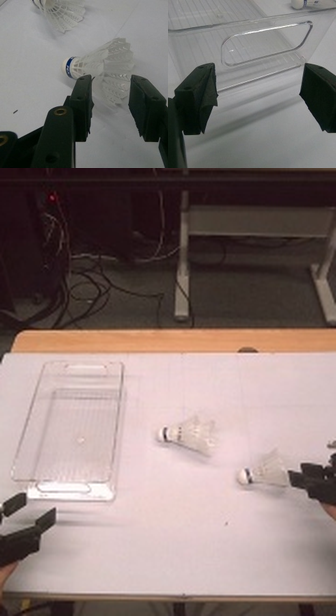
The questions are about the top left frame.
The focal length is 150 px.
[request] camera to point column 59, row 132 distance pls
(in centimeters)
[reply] 6.2 cm.
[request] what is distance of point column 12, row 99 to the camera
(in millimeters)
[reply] 201 mm.
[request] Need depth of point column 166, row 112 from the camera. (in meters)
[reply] 0.070 m.
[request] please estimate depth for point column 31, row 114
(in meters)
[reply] 0.183 m.
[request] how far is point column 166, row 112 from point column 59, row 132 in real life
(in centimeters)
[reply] 5.0 cm.
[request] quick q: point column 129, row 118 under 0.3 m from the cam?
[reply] Yes.
